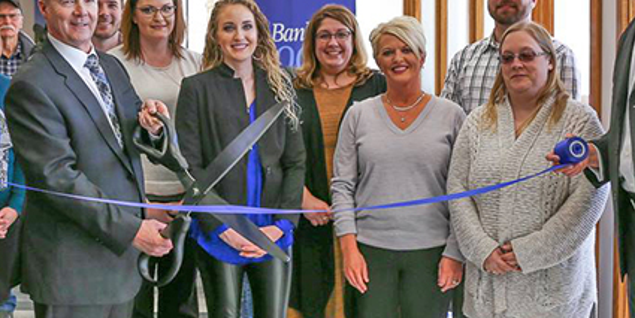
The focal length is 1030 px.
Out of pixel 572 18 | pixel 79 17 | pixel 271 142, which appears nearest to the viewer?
pixel 79 17

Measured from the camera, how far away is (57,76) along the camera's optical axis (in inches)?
107

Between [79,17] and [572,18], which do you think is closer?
[79,17]

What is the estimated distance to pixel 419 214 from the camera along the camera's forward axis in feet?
10.2

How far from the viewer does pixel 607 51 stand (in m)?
3.60

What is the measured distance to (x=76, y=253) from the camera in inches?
109

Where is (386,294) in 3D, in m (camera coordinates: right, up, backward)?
(0.20, -0.41, -3.11)

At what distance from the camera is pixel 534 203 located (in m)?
2.94

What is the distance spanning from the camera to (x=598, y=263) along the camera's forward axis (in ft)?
11.8

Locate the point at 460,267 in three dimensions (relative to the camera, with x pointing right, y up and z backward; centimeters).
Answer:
(42, -32, -309)

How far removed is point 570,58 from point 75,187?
183 centimetres

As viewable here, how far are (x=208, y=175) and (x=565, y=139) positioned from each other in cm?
100

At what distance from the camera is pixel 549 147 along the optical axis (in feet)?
9.60

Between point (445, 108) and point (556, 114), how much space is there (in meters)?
0.40

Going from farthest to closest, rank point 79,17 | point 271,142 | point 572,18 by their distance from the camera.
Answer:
point 572,18, point 271,142, point 79,17

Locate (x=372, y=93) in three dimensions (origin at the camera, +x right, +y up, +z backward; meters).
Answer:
(0.19, 0.23, -3.66)

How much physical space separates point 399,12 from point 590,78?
4974mm

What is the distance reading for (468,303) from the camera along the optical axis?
122 inches

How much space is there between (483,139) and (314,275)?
86 cm

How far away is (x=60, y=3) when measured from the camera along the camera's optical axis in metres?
2.75

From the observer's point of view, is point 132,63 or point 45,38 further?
point 132,63

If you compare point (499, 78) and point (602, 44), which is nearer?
point (499, 78)

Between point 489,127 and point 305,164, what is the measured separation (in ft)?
2.12
